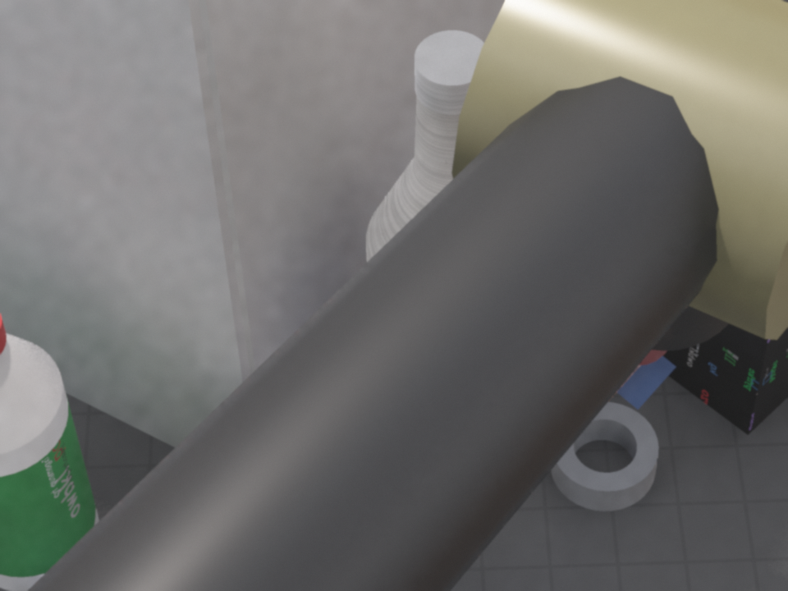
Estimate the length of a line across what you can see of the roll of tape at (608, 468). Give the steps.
Actual span ~ 5.5 cm
Endpoints: (579, 504), (647, 422)
Span in the image = sqrt((647 - 579)**2 + (504 - 422)**2) = 107 px
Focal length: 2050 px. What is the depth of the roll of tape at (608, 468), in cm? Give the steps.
Depth = focal length * actual span / span in the image = 2050 * 5.5 / 107 = 105.4 cm
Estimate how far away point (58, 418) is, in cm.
93.0
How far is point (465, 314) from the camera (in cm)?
52.9
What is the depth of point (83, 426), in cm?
106.9
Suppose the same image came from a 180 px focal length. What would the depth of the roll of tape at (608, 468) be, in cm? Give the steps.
Depth = focal length * actual span / span in the image = 180 * 5.5 / 107 = 9.3 cm
